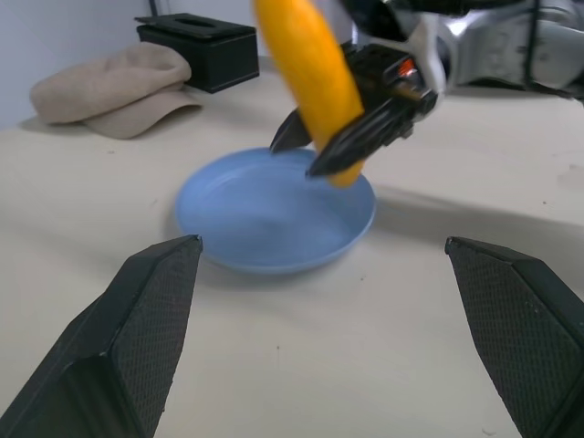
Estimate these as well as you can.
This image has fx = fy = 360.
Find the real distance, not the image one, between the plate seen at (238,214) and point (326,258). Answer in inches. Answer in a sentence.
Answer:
It comes to 4.3 inches.
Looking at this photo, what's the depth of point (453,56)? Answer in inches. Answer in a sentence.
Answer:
It's 9.7 inches away.
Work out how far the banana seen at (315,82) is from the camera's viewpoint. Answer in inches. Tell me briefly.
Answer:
8.2 inches from the camera.
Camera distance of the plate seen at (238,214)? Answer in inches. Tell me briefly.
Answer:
Depth: 13.8 inches.
